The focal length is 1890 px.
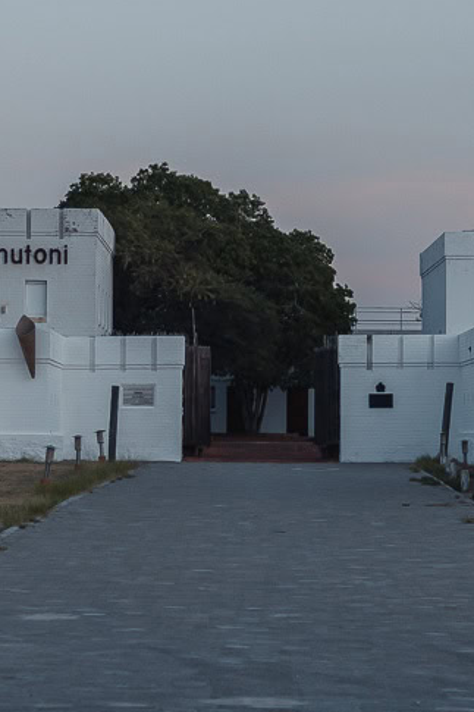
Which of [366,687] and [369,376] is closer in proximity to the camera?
[366,687]

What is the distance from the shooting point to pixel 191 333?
239ft

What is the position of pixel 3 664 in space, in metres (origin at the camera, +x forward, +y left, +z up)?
(13.56, 1.66, -2.20)

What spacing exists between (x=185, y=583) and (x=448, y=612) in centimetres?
357

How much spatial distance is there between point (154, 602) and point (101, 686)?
5.58 m

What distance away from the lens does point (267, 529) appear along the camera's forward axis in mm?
28001

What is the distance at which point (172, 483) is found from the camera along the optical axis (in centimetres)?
4064

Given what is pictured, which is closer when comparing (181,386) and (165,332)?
(181,386)

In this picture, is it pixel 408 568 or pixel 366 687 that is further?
pixel 408 568

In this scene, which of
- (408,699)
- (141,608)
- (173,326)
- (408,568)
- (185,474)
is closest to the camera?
(408,699)

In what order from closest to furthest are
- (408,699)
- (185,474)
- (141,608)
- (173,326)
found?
1. (408,699)
2. (141,608)
3. (185,474)
4. (173,326)

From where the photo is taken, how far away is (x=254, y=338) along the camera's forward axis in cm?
7376

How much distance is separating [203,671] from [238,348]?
6085 centimetres

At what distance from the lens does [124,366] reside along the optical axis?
51969 millimetres

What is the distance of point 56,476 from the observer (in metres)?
40.9

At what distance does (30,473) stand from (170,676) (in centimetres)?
3074

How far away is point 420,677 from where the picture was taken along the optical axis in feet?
42.5

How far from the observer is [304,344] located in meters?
79.3

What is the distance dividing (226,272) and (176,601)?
5745cm

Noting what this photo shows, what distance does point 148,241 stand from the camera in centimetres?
7094

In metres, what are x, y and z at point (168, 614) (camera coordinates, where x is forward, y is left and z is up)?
(17.01, 0.62, -2.32)

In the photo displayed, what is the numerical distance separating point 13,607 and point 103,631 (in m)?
2.14

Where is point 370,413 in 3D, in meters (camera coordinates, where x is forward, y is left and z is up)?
(51.86, -3.68, -1.58)
